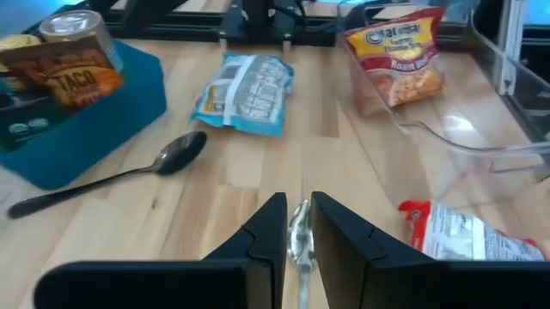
Which lies at a shorter distance from the camera: the ramen packet at <241, 99> or the metal spoon at <301, 249>?
the metal spoon

Estimate the ramen packet at <241, 99>'s real width, not how big it looks in the image. Use mm.
~96 millimeters

How far off is the ramen packet at <241, 99> from the metal spoon at <301, 249>, in mm?
~182 millimeters

